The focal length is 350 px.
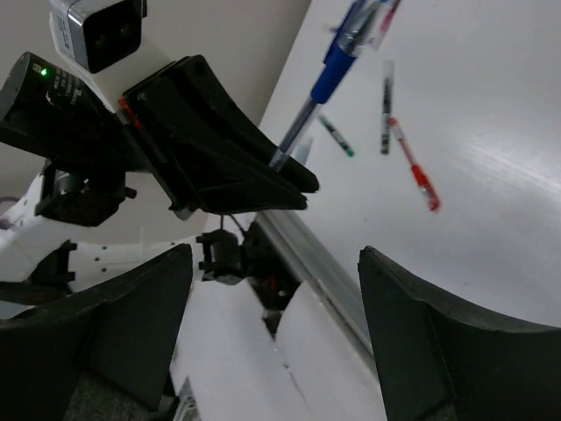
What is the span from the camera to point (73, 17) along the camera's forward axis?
17.7cm

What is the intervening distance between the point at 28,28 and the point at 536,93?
71.0cm

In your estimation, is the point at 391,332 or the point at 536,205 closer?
the point at 391,332

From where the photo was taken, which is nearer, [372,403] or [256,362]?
[372,403]

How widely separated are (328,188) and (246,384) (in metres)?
0.43

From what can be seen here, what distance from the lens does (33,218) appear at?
0.33m

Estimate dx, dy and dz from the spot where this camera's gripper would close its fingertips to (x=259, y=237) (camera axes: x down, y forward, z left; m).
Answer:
(0.041, 0.560, 0.054)

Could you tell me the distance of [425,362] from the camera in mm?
77

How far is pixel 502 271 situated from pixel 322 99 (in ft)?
0.98

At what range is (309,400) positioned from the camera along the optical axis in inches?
21.30

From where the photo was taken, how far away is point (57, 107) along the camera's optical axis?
237 millimetres

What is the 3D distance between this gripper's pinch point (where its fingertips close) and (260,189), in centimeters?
8.8

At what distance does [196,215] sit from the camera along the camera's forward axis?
899 millimetres

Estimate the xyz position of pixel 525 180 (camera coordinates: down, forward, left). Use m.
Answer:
(-0.028, 0.344, -0.240)

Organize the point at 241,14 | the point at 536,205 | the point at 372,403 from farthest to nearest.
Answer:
the point at 241,14, the point at 372,403, the point at 536,205

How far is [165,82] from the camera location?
213 mm

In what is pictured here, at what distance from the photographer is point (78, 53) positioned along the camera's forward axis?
193mm

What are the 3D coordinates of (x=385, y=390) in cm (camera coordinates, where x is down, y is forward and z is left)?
(5.9, 11.0, -3.1)

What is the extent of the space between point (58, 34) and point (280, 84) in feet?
1.91

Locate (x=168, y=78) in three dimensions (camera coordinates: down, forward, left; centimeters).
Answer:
(-8.3, 21.9, 7.7)

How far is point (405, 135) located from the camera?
1.530ft

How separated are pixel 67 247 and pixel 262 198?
40.0 centimetres

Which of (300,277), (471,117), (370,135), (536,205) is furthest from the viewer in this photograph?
(300,277)

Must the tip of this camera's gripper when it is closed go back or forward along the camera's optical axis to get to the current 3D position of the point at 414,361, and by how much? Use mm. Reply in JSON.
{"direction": "back", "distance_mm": 65}

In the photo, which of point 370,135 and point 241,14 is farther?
point 241,14

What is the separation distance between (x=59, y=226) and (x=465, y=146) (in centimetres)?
45.2

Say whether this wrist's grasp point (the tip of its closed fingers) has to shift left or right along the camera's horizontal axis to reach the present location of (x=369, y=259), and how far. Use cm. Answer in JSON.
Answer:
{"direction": "right", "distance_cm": 3.7}
